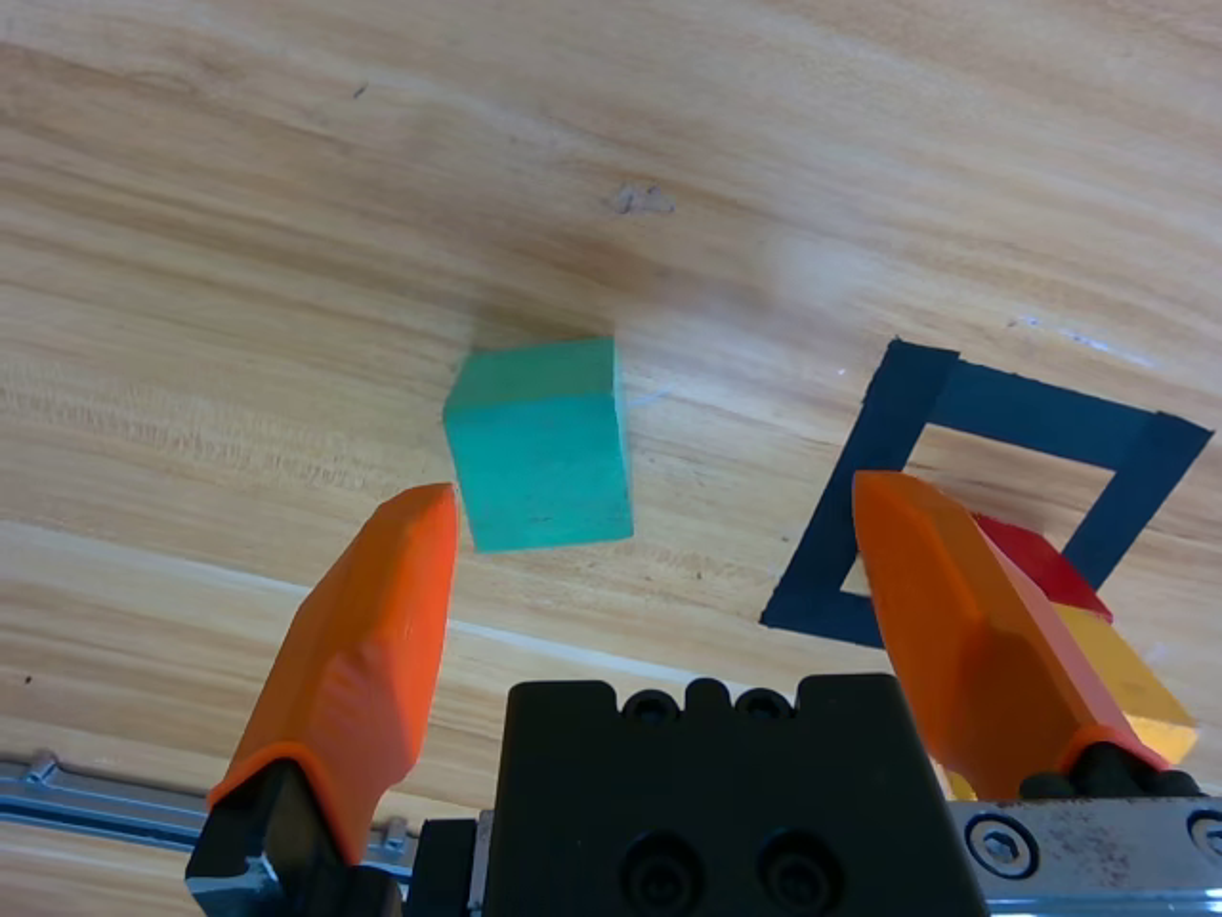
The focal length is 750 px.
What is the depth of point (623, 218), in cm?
19.0
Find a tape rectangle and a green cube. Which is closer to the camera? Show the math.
Tape rectangle: at (898, 409), depth ~ 21.4 cm
Green cube: at (539, 446), depth ~ 17.5 cm
Comparison: 17.5 < 21.4
Closer to the camera: green cube
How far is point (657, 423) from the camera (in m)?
0.217
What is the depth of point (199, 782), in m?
0.291
